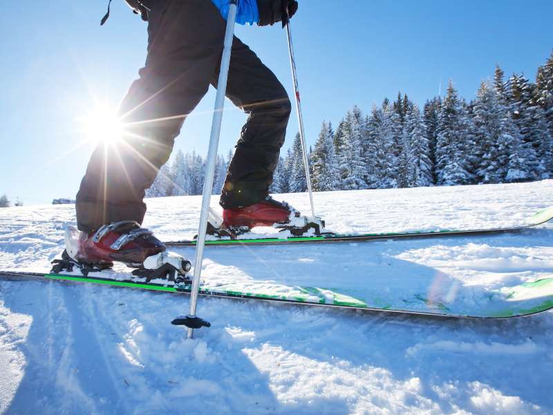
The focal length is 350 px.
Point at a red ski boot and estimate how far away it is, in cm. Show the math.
Location: (267, 218)
Edges: (208, 226), (323, 220)
Size in pixels = sqrt((323 - 208)^2 + (226 - 220)^2) = 115 px
Real size: about 36.5 cm
Distance from the camera = focal length * real size / size in pixels = 350 * 36.5 / 115 = 111.1 cm
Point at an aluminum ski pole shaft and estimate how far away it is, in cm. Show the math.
Location: (300, 117)
Edges: (289, 19), (312, 215)
Size in pixels = sqrt((312 - 289)^2 + (215 - 19)^2) = 197 px
Real size: about 72.9 cm
Distance from the camera = focal length * real size / size in pixels = 350 * 72.9 / 197 = 129.5 cm
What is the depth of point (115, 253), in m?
0.75
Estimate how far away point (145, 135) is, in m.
0.77
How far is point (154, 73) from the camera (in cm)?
75.9
